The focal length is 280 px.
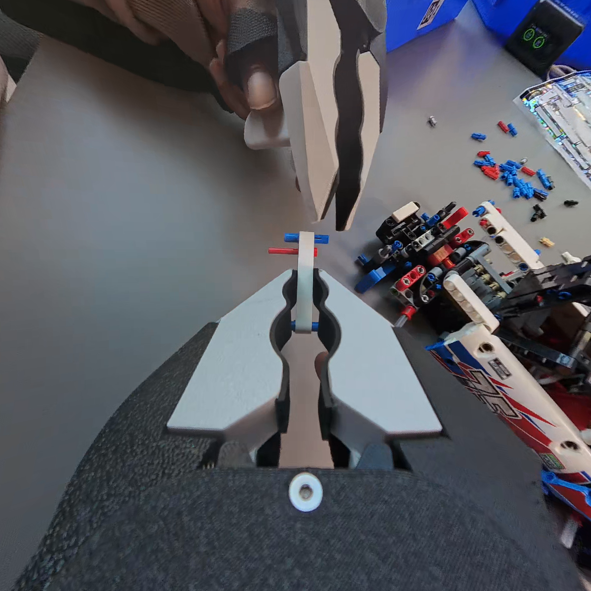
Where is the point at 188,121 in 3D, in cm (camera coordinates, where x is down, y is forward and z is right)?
(-13.6, 22.2, -8.2)

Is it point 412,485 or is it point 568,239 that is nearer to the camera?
point 412,485

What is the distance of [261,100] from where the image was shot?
142 millimetres

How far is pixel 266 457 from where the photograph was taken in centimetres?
14.9

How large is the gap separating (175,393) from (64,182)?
18.4 centimetres

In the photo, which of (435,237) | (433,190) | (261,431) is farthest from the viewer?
(433,190)

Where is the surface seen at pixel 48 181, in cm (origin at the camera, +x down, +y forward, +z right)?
(-7.0, 17.9, -15.1)

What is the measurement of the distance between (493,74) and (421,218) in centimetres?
32.0

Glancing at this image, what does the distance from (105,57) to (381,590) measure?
331 mm

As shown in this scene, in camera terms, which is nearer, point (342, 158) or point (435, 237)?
point (342, 158)

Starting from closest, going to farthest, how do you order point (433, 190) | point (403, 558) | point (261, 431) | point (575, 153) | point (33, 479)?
point (403, 558) → point (261, 431) → point (33, 479) → point (433, 190) → point (575, 153)

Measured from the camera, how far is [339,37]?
0.434ft

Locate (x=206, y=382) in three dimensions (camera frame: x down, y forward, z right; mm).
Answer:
(23, 76, -23)

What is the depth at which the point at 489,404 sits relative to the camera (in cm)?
16.3

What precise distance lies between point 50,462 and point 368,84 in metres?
0.246

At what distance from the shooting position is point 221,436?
0.063 metres

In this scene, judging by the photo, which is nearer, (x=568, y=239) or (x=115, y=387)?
(x=115, y=387)

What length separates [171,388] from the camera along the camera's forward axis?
74 millimetres

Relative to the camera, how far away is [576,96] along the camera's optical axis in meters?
0.360

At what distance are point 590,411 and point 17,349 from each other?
297 mm

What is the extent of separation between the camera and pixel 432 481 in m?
0.050

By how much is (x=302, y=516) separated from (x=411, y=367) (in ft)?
0.156

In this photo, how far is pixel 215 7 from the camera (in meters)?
0.164
